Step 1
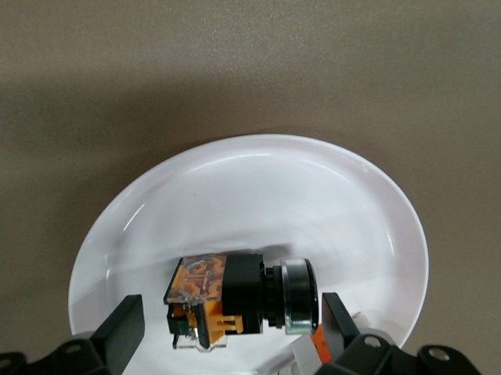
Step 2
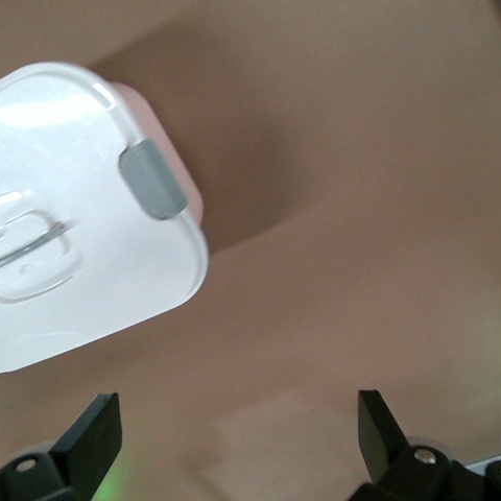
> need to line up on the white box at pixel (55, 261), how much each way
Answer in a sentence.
The horizontal and vertical correction to target the white box at pixel (55, 261) is 18.7 centimeters left and 2.5 centimeters up.
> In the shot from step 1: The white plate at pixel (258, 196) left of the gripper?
No
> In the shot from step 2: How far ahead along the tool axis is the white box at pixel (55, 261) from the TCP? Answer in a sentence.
Moving straight along its axis, the tool tip reaches the level of the white box at pixel (55, 261) after 22.4 centimeters.
